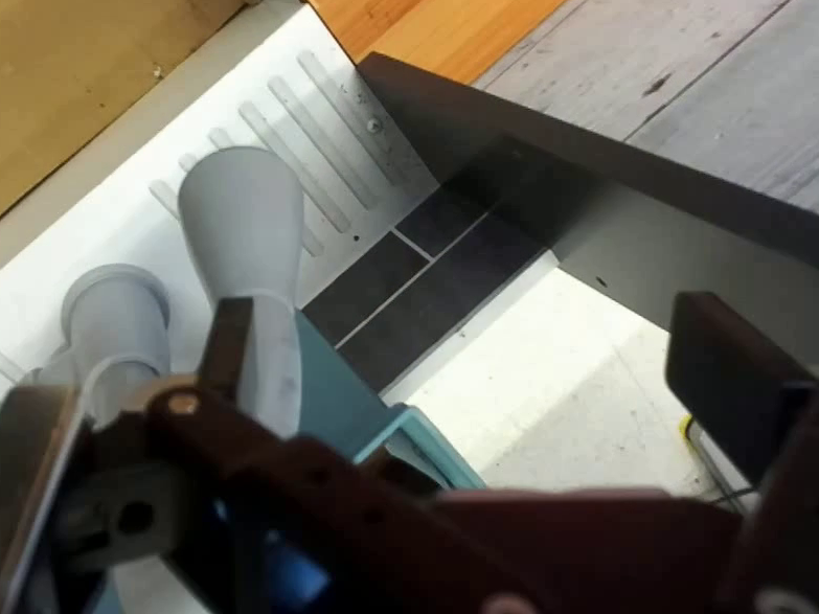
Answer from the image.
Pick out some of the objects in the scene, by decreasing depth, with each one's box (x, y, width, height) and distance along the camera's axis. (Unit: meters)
- black panel: [303, 233, 125, 111], 0.361 m
- gray plastic bottle: [35, 265, 135, 161], 0.331 m
- black panel: [338, 214, 207, 176], 0.319 m

